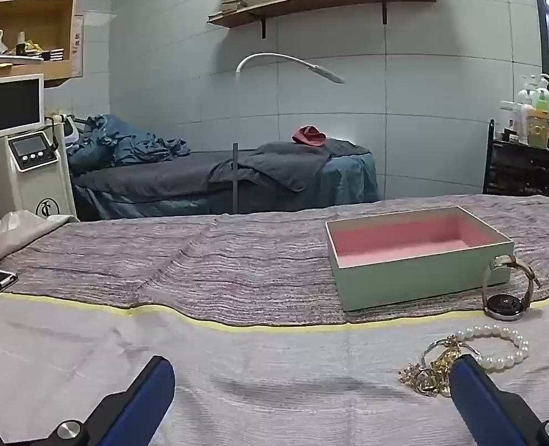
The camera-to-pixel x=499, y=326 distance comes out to 0.236 metres.
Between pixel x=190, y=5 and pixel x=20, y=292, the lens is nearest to pixel x=20, y=292.
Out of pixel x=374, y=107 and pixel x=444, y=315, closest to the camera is pixel x=444, y=315.
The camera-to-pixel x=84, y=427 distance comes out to 0.063 metres.
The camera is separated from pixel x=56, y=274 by 0.449 metres.
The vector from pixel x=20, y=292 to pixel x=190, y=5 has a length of 2.170 metres.
